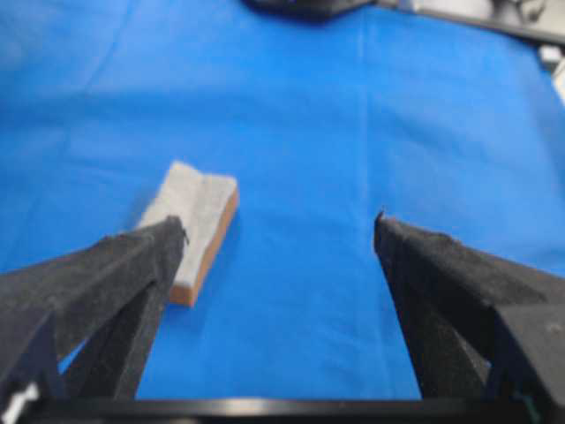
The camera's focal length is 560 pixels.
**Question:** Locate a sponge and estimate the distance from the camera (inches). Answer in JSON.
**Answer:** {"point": [199, 216], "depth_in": 16.1}

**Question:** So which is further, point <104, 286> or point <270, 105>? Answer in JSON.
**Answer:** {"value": "point <270, 105>"}

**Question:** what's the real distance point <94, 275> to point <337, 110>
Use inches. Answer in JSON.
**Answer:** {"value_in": 18.9}

